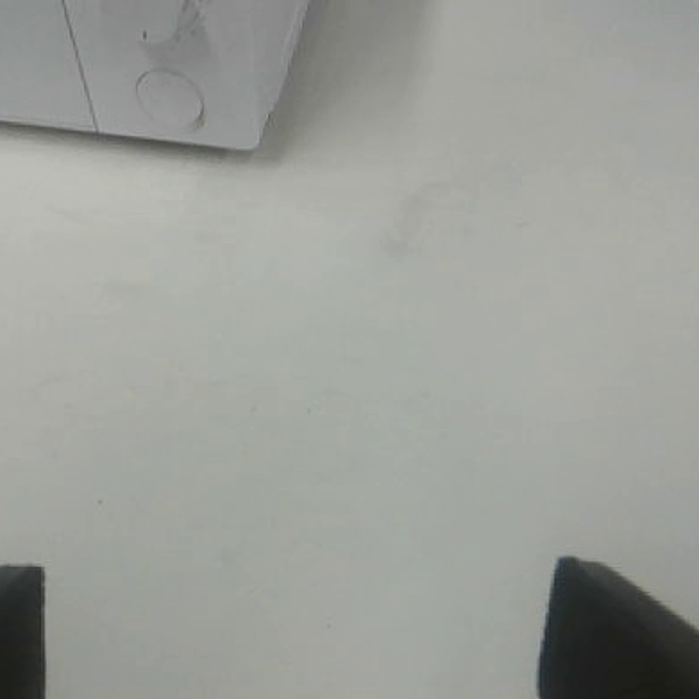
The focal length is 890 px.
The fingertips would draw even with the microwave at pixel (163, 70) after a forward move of 38.2cm.
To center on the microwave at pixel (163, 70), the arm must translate left.
